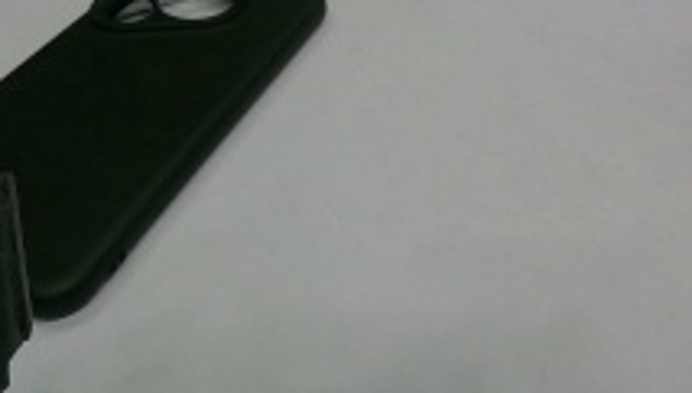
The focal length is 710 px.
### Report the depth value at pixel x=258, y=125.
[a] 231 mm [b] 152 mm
[a]

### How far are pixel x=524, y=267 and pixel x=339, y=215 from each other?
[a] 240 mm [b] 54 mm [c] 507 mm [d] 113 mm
[b]

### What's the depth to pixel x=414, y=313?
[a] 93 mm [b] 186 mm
[b]

